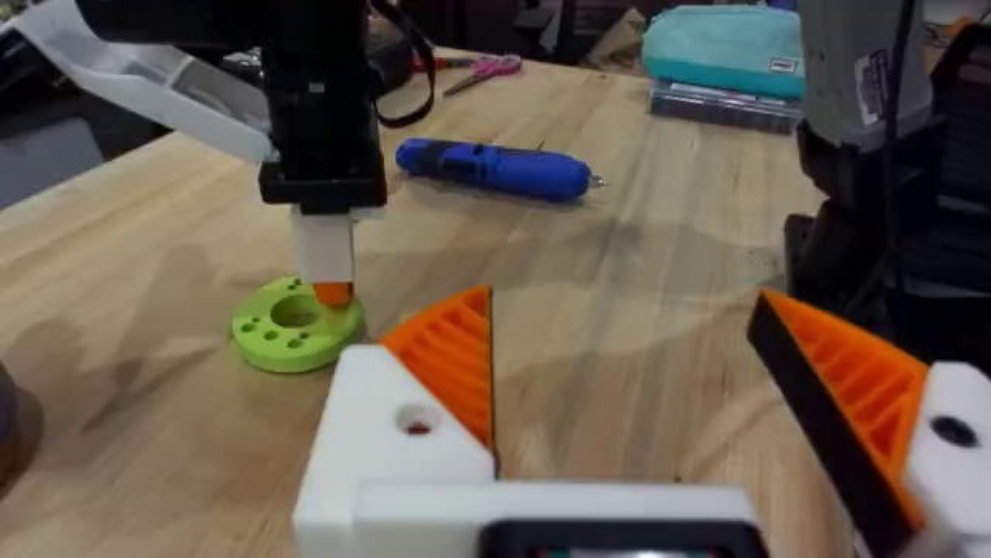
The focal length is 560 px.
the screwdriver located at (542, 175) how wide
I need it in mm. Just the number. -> 43
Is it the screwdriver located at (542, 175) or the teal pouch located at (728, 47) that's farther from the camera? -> teal pouch
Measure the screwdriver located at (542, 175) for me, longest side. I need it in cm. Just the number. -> 22.2
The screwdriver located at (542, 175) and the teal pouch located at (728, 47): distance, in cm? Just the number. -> 37.2
